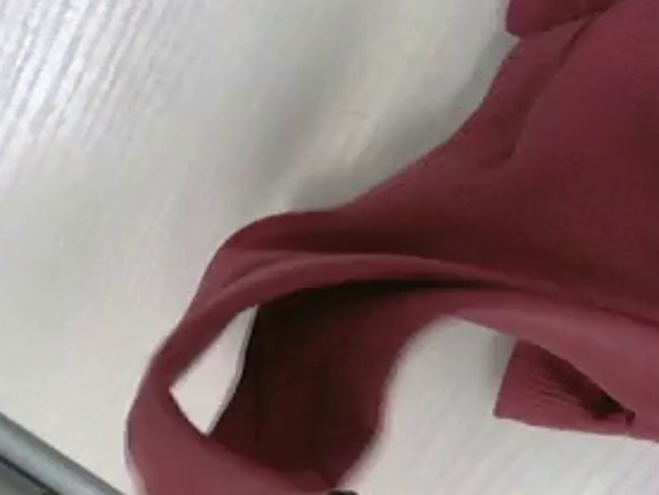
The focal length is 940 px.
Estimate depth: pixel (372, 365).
Roughly 209 mm.
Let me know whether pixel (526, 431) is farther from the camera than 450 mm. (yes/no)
No.
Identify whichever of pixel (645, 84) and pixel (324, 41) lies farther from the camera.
Pixel (324, 41).
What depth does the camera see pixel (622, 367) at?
Roughly 201 mm.
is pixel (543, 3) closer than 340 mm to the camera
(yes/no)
Yes.
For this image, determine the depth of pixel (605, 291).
Roughly 205 mm.
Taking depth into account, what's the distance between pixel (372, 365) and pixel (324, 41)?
Roughly 83 mm.
